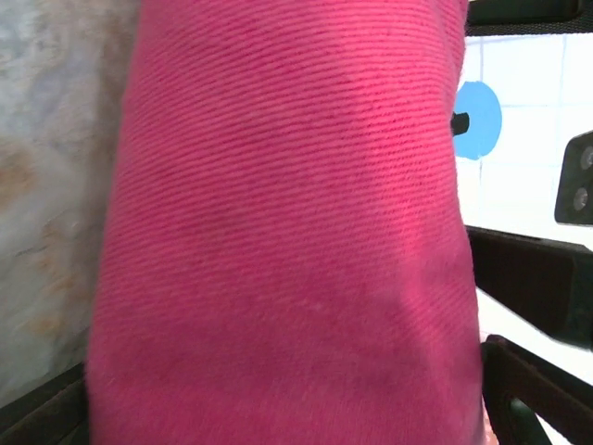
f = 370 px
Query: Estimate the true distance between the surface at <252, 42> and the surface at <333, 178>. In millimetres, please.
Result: 29 millimetres
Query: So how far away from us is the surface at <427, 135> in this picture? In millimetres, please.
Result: 72 millimetres
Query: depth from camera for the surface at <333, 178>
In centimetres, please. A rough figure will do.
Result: 7 centimetres
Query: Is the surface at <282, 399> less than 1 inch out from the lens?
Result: nope
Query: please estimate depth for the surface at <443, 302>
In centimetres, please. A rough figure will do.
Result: 8 centimetres
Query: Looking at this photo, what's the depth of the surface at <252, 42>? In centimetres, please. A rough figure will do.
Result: 7 centimetres
